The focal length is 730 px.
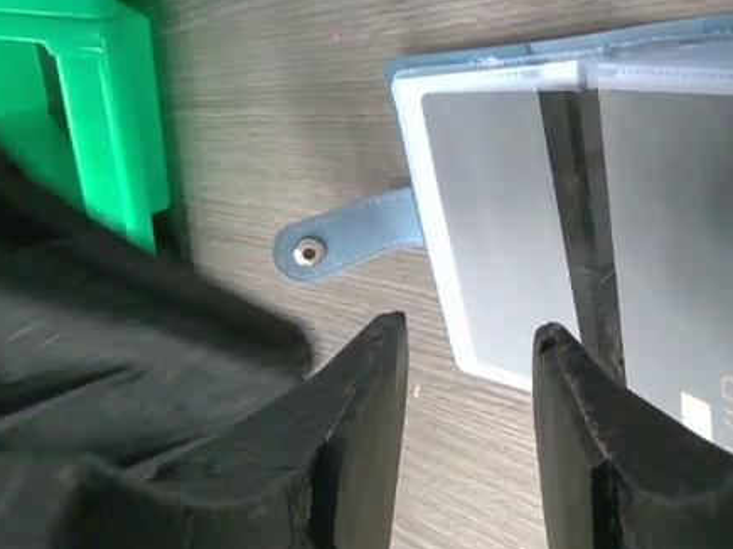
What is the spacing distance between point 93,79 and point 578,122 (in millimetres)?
231

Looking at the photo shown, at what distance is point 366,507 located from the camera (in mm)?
96

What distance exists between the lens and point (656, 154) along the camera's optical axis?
0.454ft

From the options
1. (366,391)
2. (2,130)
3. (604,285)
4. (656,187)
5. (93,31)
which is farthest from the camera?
(2,130)

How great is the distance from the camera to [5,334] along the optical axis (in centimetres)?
16.0

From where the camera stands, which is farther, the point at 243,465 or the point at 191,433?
the point at 191,433

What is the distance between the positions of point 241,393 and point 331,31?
131mm

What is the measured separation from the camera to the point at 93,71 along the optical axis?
0.316 m

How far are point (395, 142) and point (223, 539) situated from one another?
20.1 cm

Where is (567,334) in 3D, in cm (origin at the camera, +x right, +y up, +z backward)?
(3.7, -1.1, -12.9)

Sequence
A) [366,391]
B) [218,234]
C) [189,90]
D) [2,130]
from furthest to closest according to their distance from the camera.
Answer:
[2,130], [218,234], [189,90], [366,391]

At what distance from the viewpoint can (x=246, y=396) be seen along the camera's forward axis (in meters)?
0.169

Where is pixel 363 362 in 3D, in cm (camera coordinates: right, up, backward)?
(0.0, -1.4, -11.5)

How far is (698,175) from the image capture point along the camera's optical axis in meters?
0.131

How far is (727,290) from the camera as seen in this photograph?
5.29 inches

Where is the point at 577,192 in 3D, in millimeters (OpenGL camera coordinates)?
(50, 19, -166)

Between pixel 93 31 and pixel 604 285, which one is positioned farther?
pixel 93 31

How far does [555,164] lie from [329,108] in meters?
0.112

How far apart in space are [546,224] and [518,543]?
147 millimetres

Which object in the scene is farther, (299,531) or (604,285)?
(604,285)

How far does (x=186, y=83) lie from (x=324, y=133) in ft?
0.319

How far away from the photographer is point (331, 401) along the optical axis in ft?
0.325

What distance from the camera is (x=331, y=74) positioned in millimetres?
252
